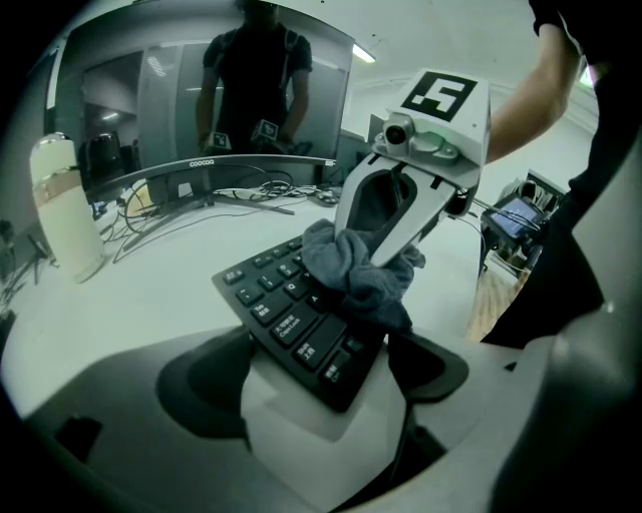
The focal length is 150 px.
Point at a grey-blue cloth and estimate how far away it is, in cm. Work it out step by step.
Pixel: (339, 265)
Edges: (302, 255), (406, 288)
Size in pixels = √((406 - 302)² + (288 - 255)²) = 109 px
True size ≈ 8.1 cm
Distance from the camera = focal length × true size / size in pixels = 150 × 8.1 / 109 = 11.1 cm
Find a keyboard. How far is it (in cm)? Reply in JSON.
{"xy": [328, 350], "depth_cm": 8.1}
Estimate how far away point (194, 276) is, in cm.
13.9
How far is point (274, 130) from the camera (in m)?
0.250
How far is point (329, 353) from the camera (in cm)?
8.1
